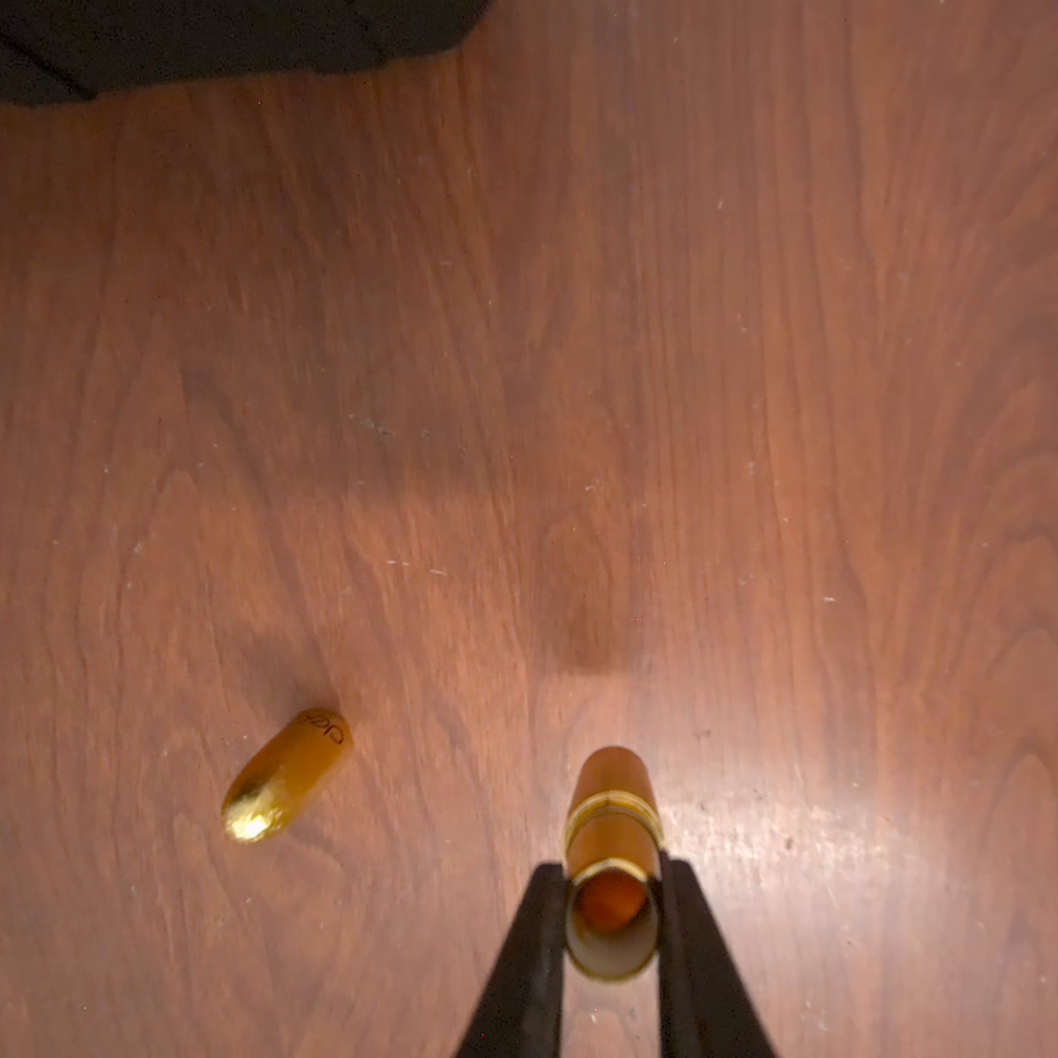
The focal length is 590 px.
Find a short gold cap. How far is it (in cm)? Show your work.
Position in the image: (288, 776)
Edges: (257, 752), (312, 799)
Span in pixels = √((312 - 257)² + (799 - 752)²) = 72 px
True span ≈ 1.8 cm
Depth = focal length · true span / span in pixels = 590 · 1.8 / 72 = 14.8 cm
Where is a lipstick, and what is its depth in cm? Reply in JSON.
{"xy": [610, 810], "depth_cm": 9.7}
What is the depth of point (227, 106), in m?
0.153
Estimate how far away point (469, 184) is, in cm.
15.7
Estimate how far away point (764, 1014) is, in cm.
19.4
